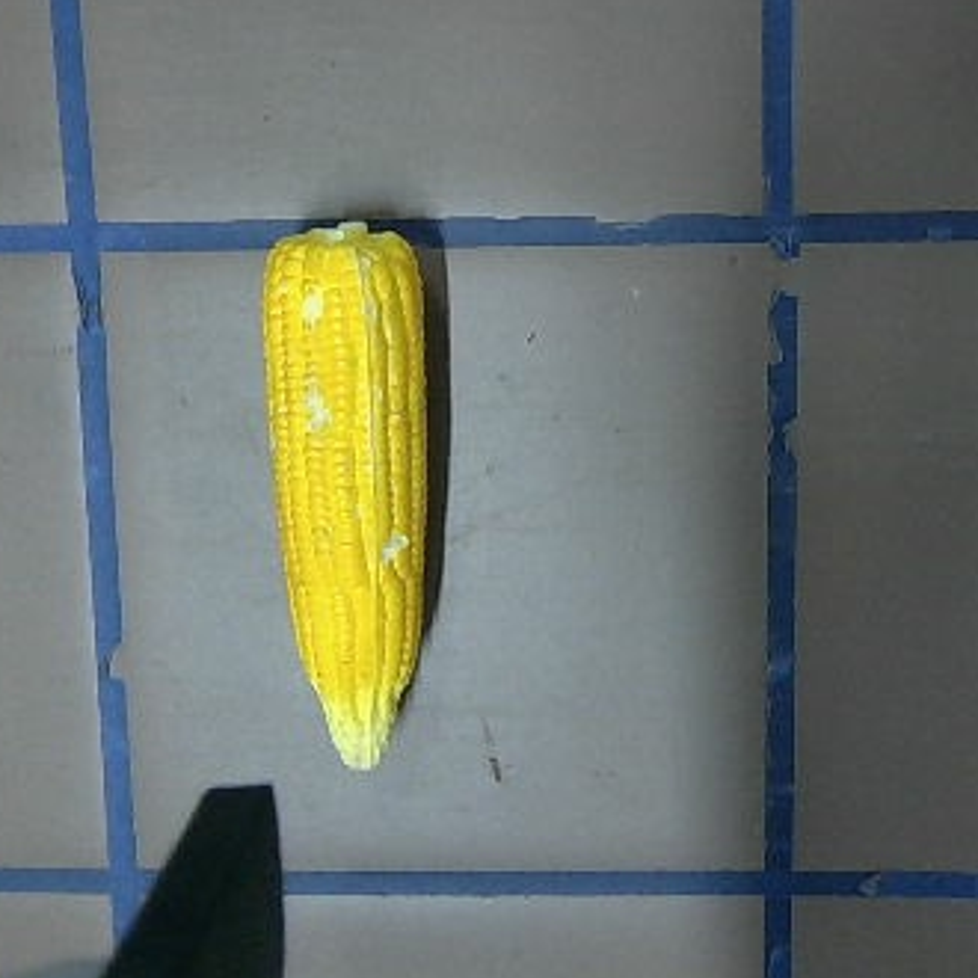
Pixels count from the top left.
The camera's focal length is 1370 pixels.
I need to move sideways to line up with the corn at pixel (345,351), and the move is 8.6 cm left.
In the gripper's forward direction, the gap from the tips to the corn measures 27.0 cm.
